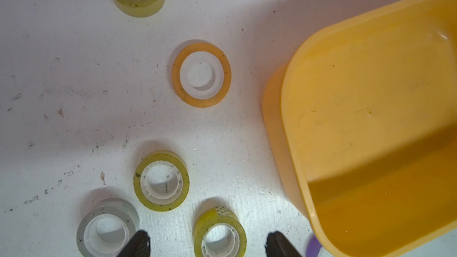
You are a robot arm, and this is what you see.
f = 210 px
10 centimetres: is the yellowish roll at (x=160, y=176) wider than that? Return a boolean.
false
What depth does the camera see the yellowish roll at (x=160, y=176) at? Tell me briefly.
The yellowish roll at (x=160, y=176) sits about 19.6 centimetres away.
